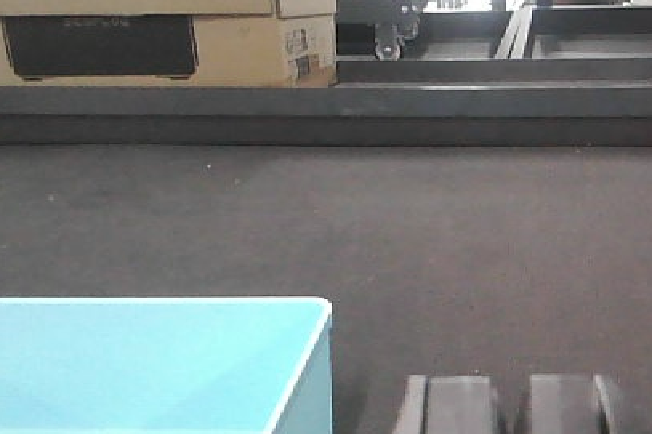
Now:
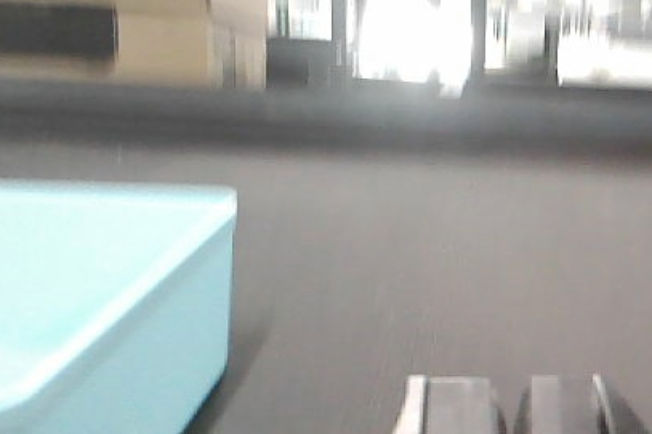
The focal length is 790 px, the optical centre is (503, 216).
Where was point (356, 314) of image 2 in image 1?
[445, 361]
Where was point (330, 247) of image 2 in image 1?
[415, 272]
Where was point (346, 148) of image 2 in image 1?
[421, 138]
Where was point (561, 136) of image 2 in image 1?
[633, 117]
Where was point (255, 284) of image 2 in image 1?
[350, 325]
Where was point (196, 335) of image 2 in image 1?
[306, 430]
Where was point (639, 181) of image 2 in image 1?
out of view
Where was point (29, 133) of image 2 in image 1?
[125, 139]
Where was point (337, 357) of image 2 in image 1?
hidden
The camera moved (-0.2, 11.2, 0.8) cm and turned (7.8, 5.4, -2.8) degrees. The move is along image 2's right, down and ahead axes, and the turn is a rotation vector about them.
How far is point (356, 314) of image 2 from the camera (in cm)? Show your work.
Match in image 1: (445, 361)
Lens distortion: small
Without the rotation = (445, 361) rotated by (-7.8, -5.4, 2.8) degrees = (356, 473)
Shift in y = 473 - 314 = 159 px
Pixels from centre = 473 - 216 = 257 px
Depth = (focal length * move down - pixels from centre * move ahead) / shift = (790 * 11.2 - 257 * 0.8) / 159 = (8848 - 205.6) / 159 = 8642.4 / 159 = 54.4 cm
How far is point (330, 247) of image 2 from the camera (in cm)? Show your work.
Match in image 1: (415, 272)
Lens distortion: small
Without the rotation = (415, 272) rotated by (-7.8, -5.4, 2.8) degrees = (331, 377)
Shift in y = 377 - 247 = 130 px
Pixels from centre = 377 - 216 = 161 px
Depth = (focal length * move down - pixels from centre * move ahead) / shift = (790 * 11.2 - 161 * 0.8) / 130 = (8848 - 128.8) / 130 = 8719.2 / 130 = 67.1 cm
